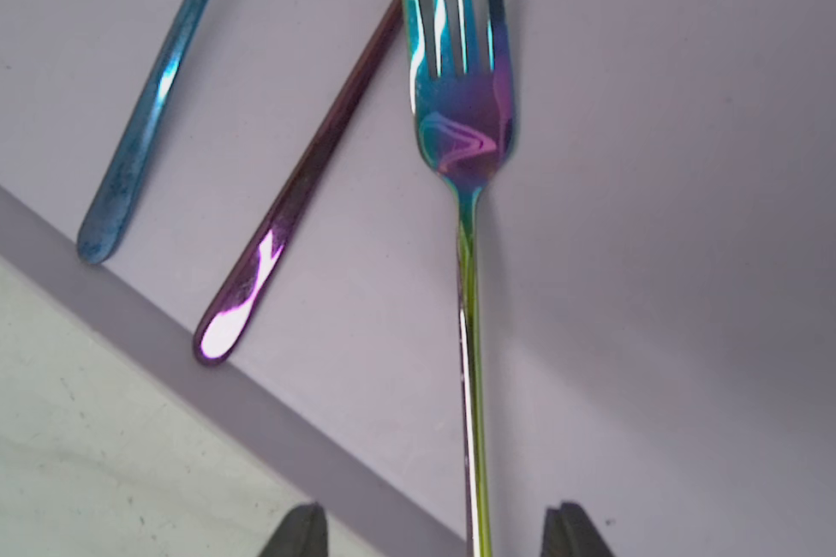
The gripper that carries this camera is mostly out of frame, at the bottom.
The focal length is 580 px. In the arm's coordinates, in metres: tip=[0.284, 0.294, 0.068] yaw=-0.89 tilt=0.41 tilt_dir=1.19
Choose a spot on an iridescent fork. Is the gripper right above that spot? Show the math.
Iridescent fork: pixel (472, 316)
Going straight down, the gripper lands at: (483, 410)
Offset right in the image ≈ -0.003 m
Offset up in the image ≈ 0.022 m
Image right, in the arm's axes = (cos(yaw), sin(yaw)) = (cos(-0.89), sin(-0.89)) = (0.629, -0.777)
Image up, in the arm's axes = (-sin(yaw), cos(yaw)) = (0.777, 0.629)
Move = offset right × image right + offset up × image up = -0.003 × (0.629, -0.777) + 0.022 × (0.777, 0.629) = (0.015, 0.016) m
Target = tip + move = (0.284, 0.294) + (0.015, 0.016) = (0.299, 0.310) m
Distance to move = √(0.015² + 0.016²) = 0.022 m
Lined up (within 0.02 m)? 0.022 ≥ 0.02, so no
